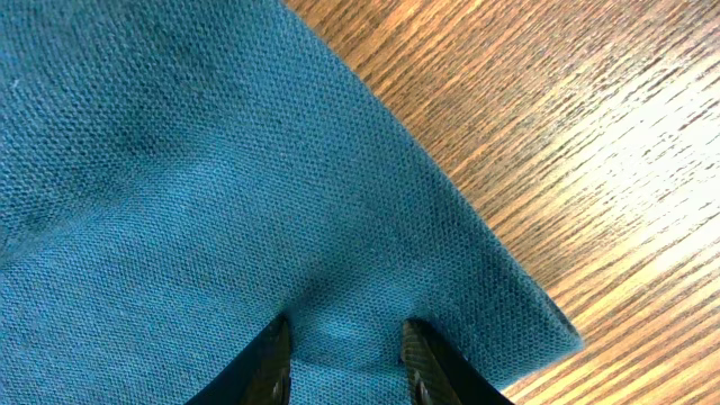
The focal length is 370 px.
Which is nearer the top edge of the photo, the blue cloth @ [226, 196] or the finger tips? The blue cloth @ [226, 196].
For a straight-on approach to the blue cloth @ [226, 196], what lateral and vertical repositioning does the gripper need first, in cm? Left 3.1 cm / up 3.6 cm.
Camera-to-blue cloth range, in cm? 8.7 cm.
